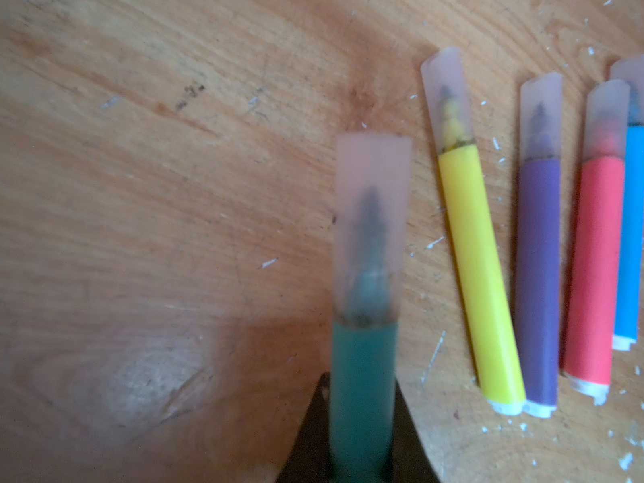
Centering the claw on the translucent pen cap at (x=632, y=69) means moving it fourteen centimetres to the right and ten centimetres up.
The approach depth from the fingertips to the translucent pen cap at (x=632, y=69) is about nine centimetres.
